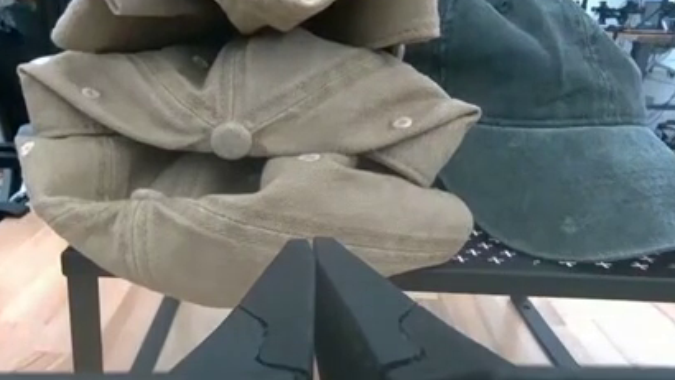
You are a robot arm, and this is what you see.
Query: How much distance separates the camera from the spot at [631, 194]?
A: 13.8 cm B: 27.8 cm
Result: B
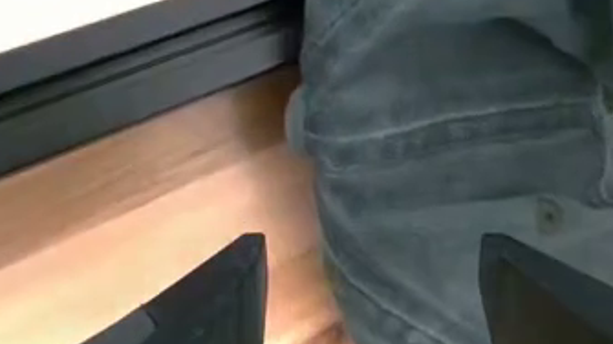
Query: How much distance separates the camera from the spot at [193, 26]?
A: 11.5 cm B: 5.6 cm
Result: A
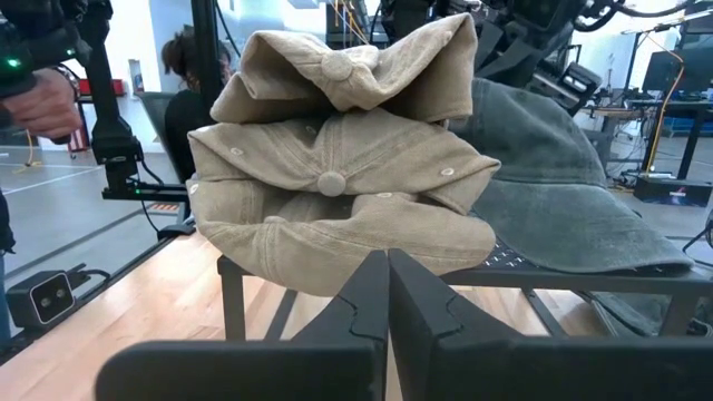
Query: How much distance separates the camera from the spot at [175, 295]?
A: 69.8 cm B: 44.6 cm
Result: B
